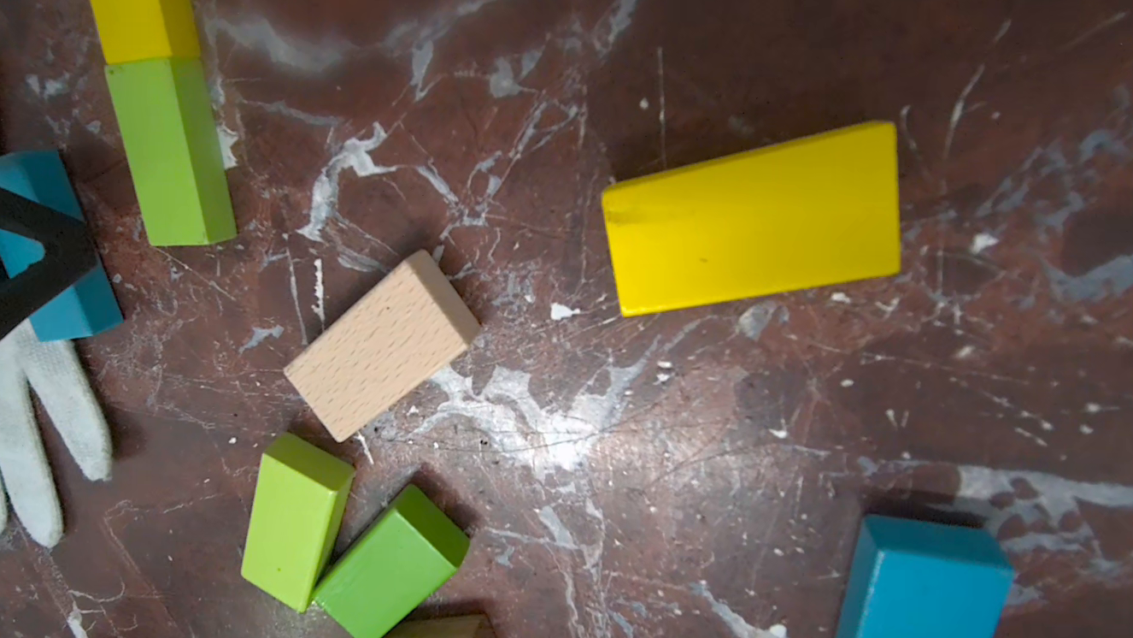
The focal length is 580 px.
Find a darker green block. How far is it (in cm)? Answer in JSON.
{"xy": [395, 564], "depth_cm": 19.9}
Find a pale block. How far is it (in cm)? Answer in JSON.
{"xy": [384, 342], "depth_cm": 17.1}
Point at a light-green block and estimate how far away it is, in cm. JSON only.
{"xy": [172, 150], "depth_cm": 17.1}
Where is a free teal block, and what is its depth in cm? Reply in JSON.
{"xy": [918, 627], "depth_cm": 15.2}
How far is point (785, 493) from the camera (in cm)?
16.6
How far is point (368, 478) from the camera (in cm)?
21.0
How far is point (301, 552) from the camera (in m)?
0.211
